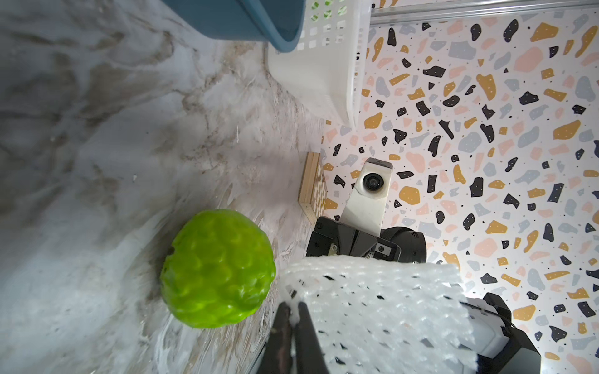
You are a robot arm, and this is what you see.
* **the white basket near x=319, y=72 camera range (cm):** 21.1
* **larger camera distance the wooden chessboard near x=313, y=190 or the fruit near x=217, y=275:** wooden chessboard
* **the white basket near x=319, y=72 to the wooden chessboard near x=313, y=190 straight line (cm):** 28.3
